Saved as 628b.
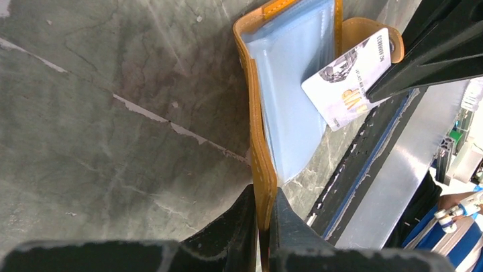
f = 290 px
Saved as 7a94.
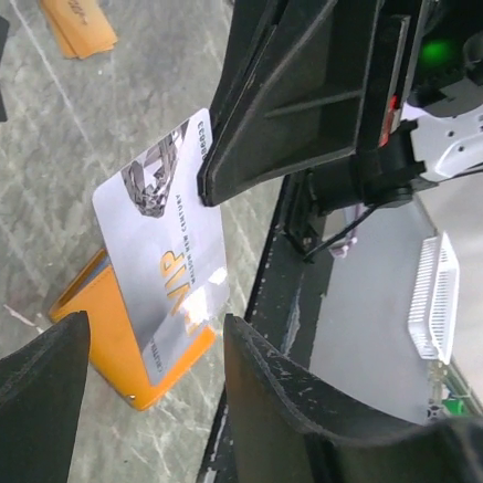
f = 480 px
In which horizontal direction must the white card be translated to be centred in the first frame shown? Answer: left
